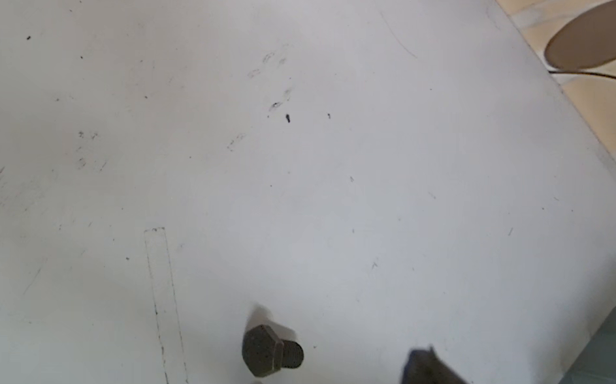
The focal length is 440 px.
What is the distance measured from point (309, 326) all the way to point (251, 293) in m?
0.048

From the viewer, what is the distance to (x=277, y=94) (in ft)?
0.943

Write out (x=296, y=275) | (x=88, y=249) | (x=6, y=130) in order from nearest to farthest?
(x=6, y=130) → (x=88, y=249) → (x=296, y=275)

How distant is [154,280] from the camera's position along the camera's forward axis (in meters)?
0.221

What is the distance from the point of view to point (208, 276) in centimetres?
24.4

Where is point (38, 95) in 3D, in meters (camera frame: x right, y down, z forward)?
(-0.128, -0.042, 0.182)

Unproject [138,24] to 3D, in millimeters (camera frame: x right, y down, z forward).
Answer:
(-93, -87, 220)

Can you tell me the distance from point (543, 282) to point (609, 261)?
0.154 m

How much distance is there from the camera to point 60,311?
187 mm

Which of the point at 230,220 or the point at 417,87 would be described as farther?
the point at 417,87

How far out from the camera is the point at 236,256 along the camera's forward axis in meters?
0.257

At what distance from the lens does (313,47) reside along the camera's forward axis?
0.314 metres

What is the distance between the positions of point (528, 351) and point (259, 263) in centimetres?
30.1

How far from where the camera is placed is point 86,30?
0.654 feet

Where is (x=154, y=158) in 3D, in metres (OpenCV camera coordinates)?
(-0.082, -0.016, 0.224)

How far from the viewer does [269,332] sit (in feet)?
0.833

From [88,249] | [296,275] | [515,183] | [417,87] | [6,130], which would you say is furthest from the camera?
[515,183]

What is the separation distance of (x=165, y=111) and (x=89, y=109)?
0.043 meters

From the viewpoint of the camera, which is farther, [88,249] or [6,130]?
[88,249]

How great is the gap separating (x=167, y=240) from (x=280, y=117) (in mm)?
109

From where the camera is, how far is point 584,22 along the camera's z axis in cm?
52.7

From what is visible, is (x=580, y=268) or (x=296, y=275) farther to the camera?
(x=580, y=268)
